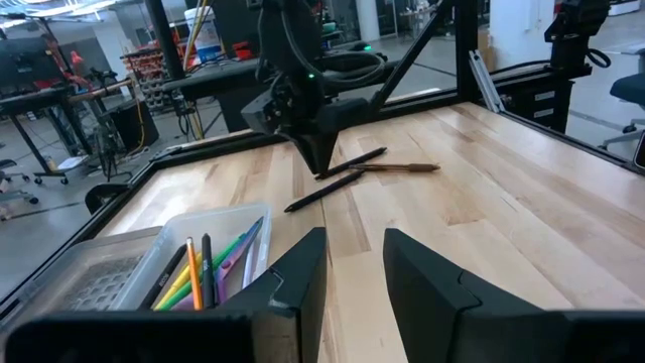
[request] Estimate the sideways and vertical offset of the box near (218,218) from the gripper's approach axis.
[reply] 0.156m to the left and 0.137m down.
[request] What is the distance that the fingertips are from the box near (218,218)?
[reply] 0.365m.
